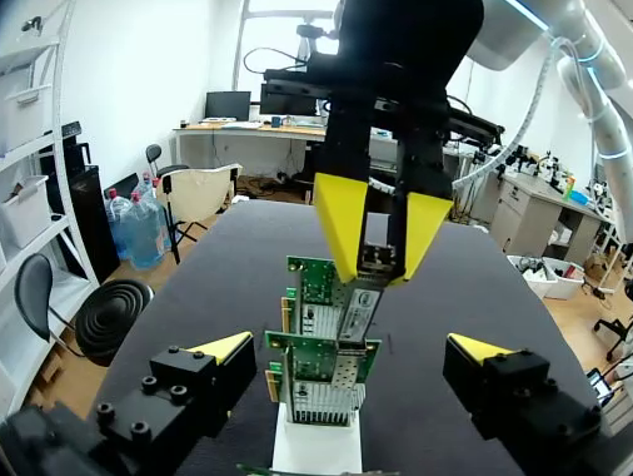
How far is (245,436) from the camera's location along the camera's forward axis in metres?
0.195

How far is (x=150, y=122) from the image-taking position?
1.980m

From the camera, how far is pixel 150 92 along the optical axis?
1.833 meters

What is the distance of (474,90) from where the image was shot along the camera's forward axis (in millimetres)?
2220

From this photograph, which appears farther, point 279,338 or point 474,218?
point 474,218

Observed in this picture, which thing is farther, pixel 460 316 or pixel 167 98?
pixel 167 98

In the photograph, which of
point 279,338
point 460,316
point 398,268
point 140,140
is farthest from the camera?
point 140,140

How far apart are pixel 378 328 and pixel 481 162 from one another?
7.776 feet

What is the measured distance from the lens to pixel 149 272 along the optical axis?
1.513 meters

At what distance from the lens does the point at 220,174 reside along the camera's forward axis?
51.08 inches

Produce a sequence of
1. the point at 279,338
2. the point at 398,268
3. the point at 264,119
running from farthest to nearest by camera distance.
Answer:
the point at 264,119
the point at 279,338
the point at 398,268

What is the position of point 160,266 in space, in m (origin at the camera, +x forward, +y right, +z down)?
(1.585, -1.083, 0.187)

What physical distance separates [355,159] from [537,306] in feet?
1.623

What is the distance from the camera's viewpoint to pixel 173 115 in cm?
228.6

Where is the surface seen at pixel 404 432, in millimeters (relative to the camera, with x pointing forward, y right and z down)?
(203, 83, 199)

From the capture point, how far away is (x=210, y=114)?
9.211 feet

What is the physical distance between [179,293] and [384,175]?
250.8 centimetres

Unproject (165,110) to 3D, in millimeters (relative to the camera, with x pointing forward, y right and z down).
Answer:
(2140, -1577, -1275)

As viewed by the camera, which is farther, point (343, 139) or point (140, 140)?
point (140, 140)

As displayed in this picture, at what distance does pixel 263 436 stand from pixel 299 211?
0.507m

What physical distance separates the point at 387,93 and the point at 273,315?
0.992ft

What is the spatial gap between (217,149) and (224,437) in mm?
3261

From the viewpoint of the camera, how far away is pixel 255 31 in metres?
2.444
